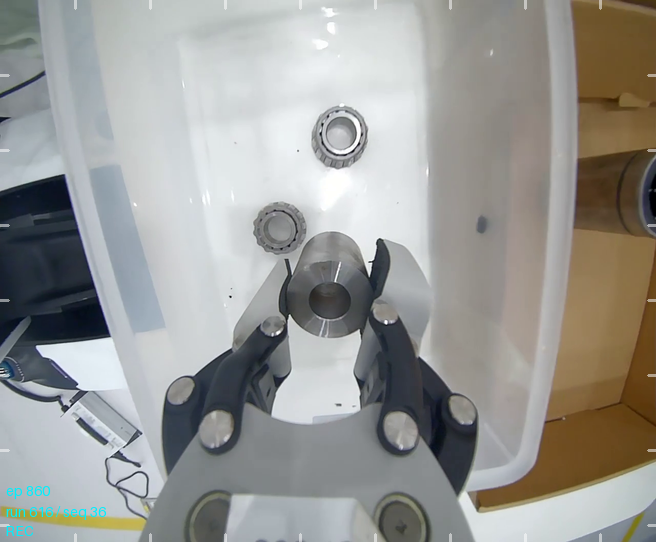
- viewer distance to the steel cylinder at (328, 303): 109 mm
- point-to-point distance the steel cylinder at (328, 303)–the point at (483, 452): 132 mm
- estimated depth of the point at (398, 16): 153 mm
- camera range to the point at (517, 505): 160 mm
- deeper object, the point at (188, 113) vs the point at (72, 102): the point at (188, 113)
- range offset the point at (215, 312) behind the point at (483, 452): 67 mm
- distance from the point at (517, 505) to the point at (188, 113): 374 mm
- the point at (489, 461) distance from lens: 127 mm
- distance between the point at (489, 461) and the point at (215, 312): 207 mm
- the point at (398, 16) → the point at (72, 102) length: 193 mm
